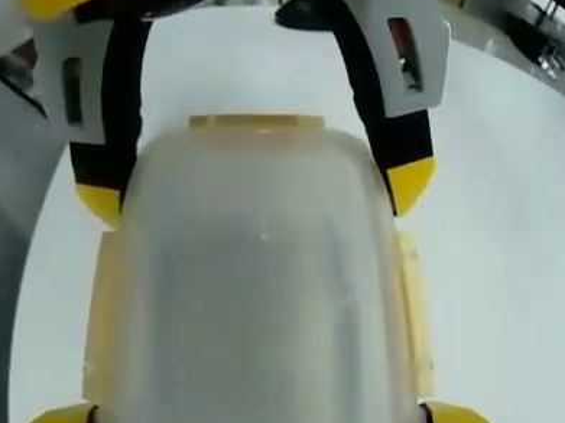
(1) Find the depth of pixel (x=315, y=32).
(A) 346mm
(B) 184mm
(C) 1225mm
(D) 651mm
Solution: A
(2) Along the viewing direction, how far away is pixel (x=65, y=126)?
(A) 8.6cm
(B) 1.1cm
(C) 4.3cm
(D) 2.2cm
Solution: A
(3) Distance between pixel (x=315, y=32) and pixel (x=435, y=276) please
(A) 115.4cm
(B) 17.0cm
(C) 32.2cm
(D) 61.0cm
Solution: C
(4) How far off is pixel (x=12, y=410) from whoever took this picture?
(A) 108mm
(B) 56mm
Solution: A
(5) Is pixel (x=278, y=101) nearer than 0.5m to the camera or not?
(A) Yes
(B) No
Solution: A
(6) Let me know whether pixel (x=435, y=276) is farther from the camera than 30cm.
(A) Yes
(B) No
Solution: B
